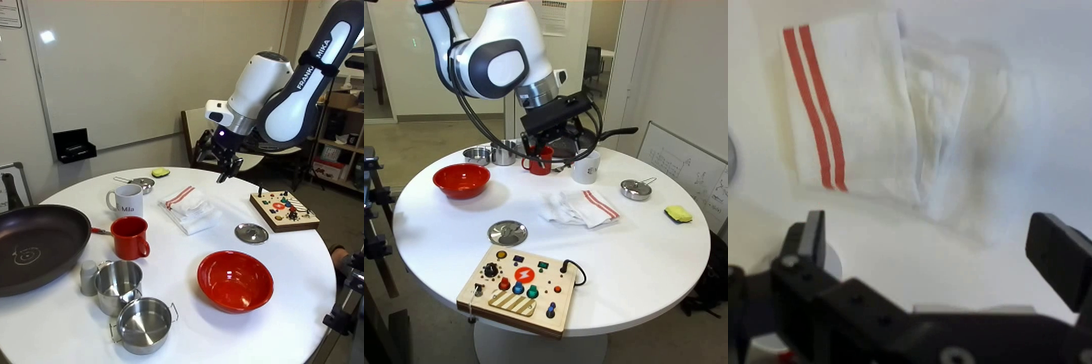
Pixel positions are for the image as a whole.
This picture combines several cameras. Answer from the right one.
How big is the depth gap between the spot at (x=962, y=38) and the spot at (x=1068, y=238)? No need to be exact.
6 inches
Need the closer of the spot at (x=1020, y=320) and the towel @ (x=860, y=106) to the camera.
The spot at (x=1020, y=320)
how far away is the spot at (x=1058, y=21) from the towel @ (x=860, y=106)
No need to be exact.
6 inches
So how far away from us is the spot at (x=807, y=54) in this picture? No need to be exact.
12 inches
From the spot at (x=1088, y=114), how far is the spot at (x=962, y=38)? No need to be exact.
4 inches
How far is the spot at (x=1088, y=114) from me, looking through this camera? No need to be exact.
11 inches
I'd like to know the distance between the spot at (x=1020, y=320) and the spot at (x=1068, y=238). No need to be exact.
2 inches
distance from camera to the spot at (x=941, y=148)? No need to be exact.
12 inches
